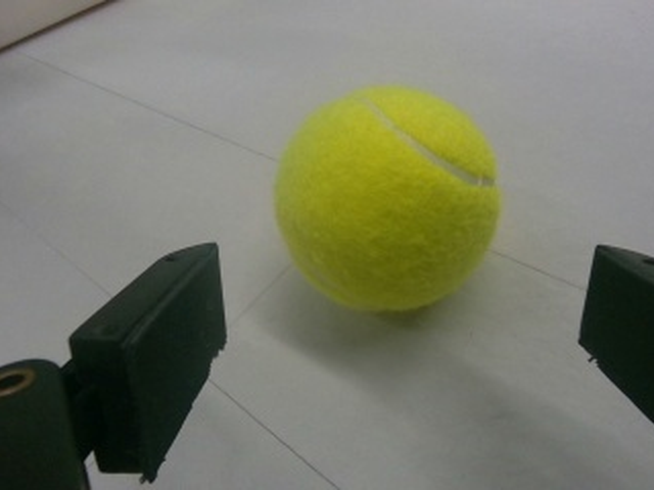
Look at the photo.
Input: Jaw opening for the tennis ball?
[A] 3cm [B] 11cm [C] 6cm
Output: [C] 6cm
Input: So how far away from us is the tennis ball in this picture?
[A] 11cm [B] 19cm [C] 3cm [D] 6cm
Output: [A] 11cm
